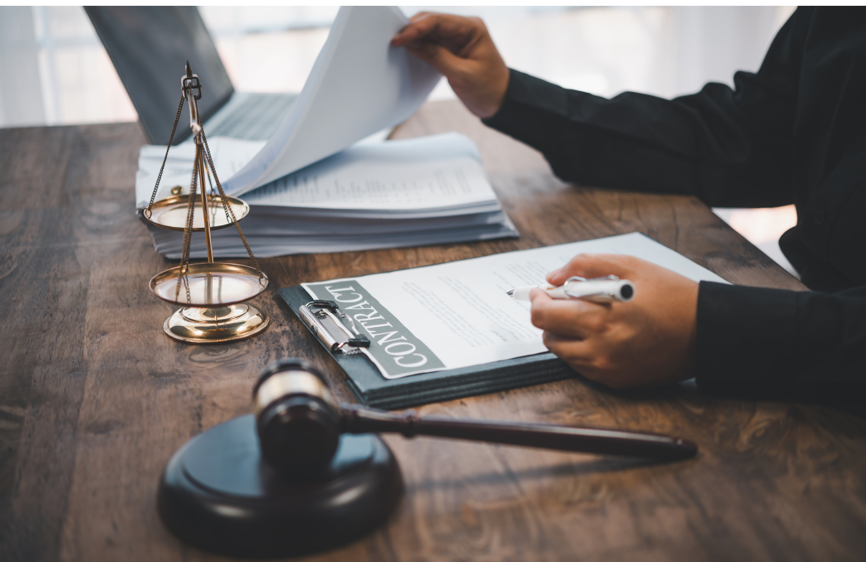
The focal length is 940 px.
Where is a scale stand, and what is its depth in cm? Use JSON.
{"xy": [210, 278], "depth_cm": 66.4}
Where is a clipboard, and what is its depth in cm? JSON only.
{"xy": [423, 381], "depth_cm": 59.7}
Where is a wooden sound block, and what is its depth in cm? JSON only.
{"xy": [273, 501], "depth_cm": 48.9}
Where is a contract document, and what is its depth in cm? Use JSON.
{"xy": [468, 305], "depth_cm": 69.9}
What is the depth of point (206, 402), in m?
0.60
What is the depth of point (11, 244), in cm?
81.1
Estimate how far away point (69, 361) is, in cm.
63.6
